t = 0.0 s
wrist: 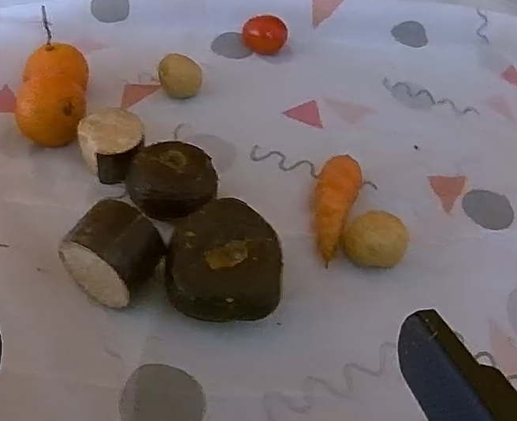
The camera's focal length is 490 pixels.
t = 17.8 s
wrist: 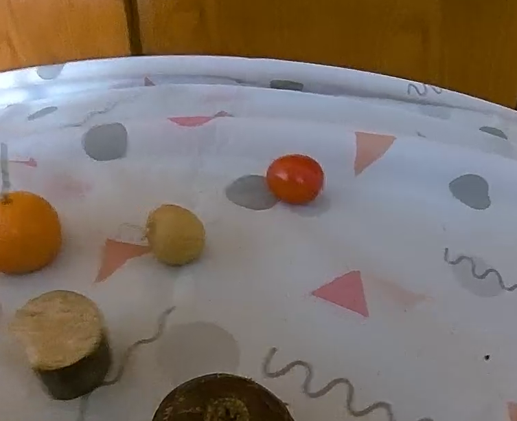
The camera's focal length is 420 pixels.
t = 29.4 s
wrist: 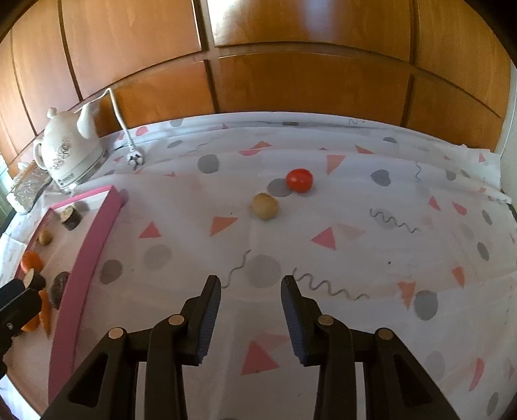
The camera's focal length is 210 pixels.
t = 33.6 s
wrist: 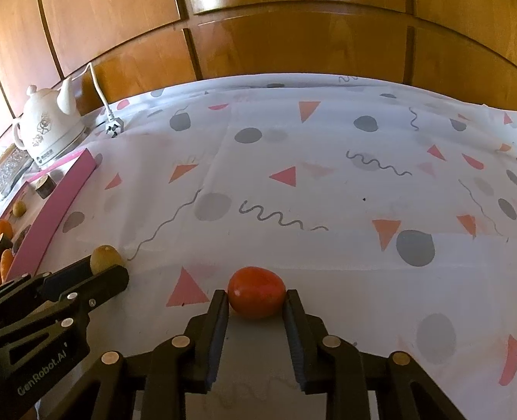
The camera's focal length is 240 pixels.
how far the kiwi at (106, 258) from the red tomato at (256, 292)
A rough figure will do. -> Straight line: 0.11 m.
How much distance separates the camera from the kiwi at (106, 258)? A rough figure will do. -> Looks like 0.14 m.
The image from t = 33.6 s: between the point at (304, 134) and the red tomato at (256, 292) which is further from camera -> The point at (304, 134) is deeper.
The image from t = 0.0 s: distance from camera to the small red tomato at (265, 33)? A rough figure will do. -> Around 0.31 m.
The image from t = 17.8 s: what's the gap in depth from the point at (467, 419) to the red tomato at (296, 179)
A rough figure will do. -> Estimated 0.10 m.
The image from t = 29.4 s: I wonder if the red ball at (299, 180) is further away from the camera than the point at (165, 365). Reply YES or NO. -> YES.
